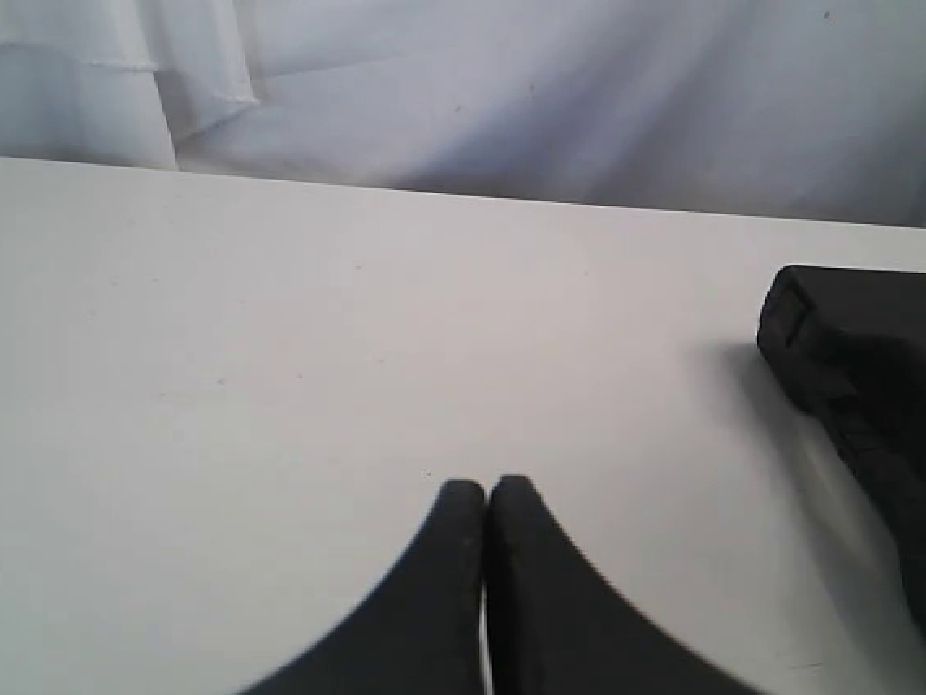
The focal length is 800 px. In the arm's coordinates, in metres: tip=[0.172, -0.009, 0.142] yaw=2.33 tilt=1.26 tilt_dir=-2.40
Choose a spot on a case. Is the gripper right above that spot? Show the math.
Case: pixel (917, 390)
Where the gripper would land: below the image
Gap right in the image ≈ 0.221 m
Gap up in the image ≈ 0.224 m
Image right, in the arm's axes = (cos(yaw), sin(yaw)) = (cos(2.33), sin(2.33)) = (-0.688, 0.725)
Image up, in the arm's axes = (-sin(yaw), cos(yaw)) = (-0.725, -0.688)
Move = gap right × image right + gap up × image up = 0.221 × (-0.688, 0.725) + 0.224 × (-0.725, -0.688) = (-0.314, 0.006) m
Target = tip + move = (0.172, -0.009) + (-0.314, 0.006) = (-0.142, -0.003) m
Length of the move = √((-0.314)² + 0.006²) = 0.314 m
Lined up (within 0.02 m)? 0.314 ≥ 0.02, so no
